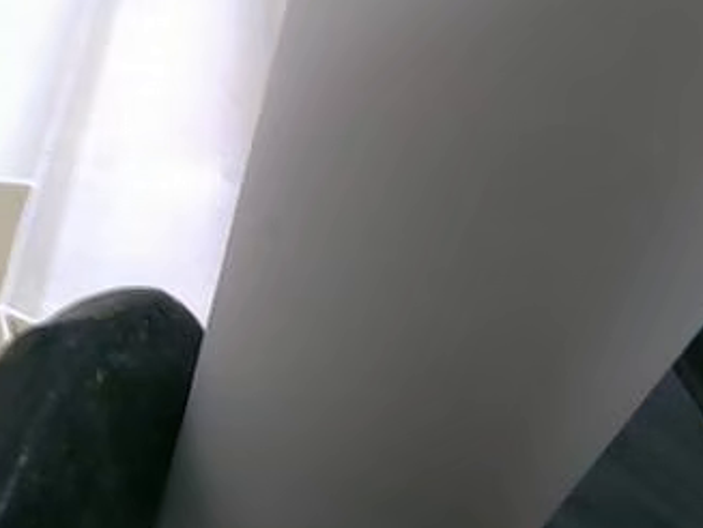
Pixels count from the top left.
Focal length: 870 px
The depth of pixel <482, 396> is 0.06 m.
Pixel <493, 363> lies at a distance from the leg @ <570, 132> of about 0.02 m.
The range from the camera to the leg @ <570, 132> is 0.05 m.
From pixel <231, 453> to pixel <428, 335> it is 0.02 m.
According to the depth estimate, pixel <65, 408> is 0.07 m from the camera.
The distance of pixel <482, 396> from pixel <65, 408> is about 0.03 m.
